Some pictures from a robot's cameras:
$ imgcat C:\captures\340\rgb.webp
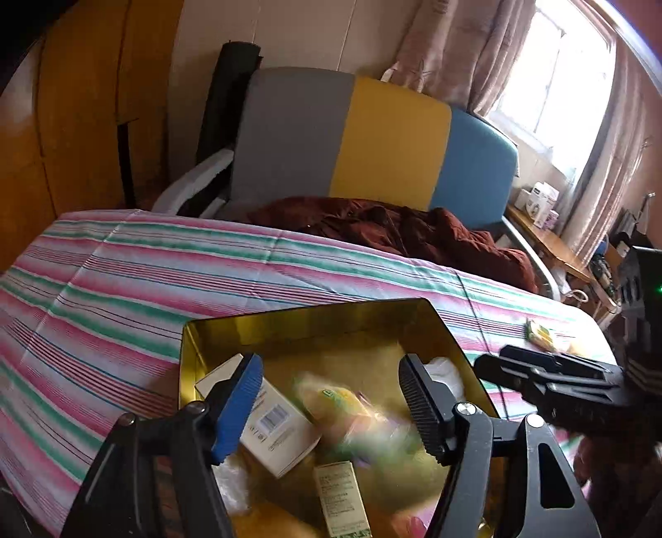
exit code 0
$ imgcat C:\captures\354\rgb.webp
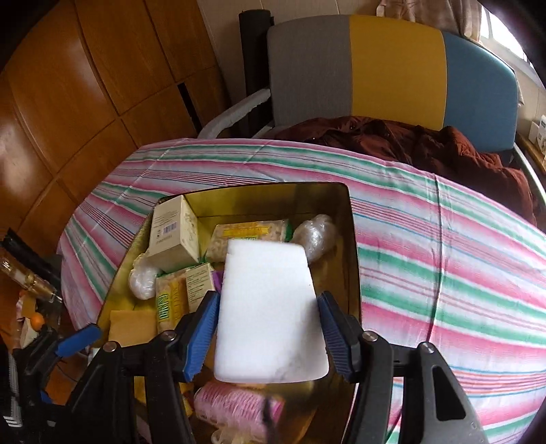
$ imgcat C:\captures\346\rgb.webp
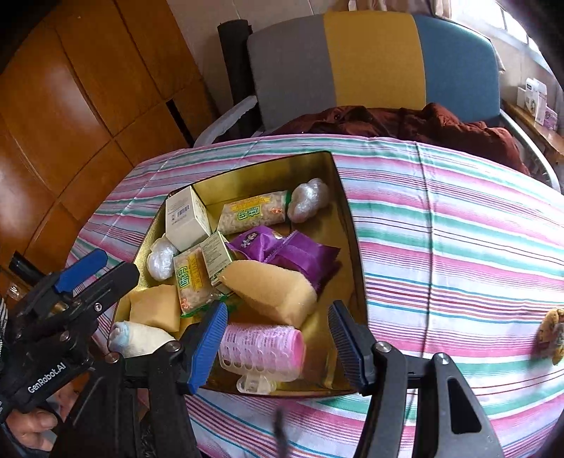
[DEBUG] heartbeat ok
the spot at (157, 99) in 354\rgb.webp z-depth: 781 mm
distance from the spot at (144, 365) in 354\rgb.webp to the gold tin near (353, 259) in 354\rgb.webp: 169 mm
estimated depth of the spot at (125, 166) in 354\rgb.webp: 607 mm
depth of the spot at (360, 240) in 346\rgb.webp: 233 mm
